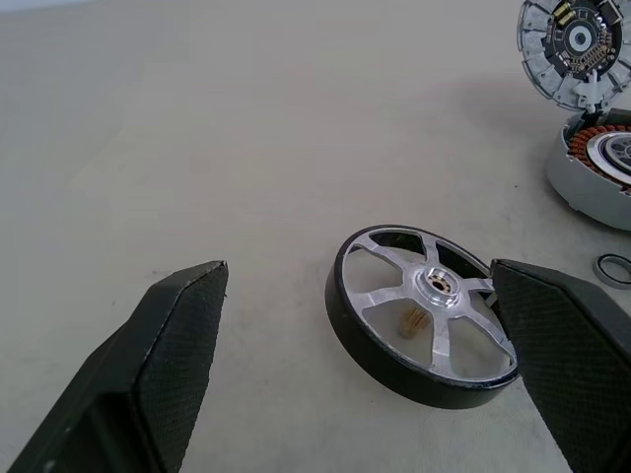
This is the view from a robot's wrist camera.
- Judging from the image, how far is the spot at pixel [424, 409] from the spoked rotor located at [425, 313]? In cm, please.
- Roughly 2.9 cm
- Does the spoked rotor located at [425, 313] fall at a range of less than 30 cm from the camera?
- Yes
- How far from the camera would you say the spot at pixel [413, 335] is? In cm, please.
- Roughly 13.1 cm
